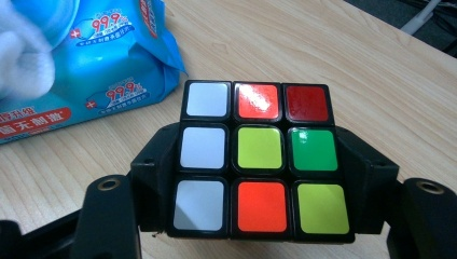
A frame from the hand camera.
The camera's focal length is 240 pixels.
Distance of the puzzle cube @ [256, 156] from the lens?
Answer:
6.7 cm
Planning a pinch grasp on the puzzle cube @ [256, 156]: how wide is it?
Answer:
4.8 cm
